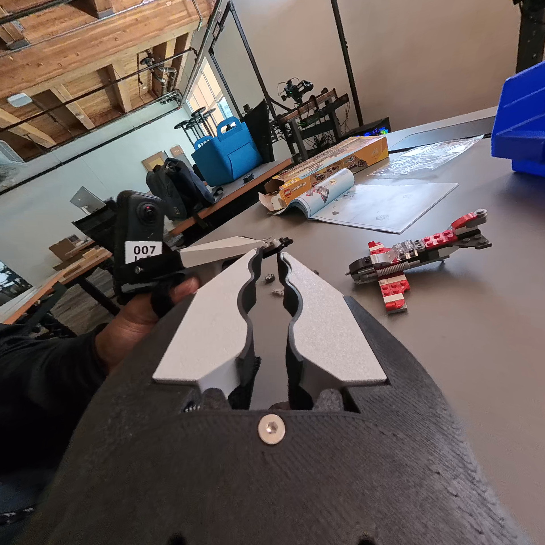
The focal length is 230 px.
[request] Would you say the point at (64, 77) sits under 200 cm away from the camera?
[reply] No.
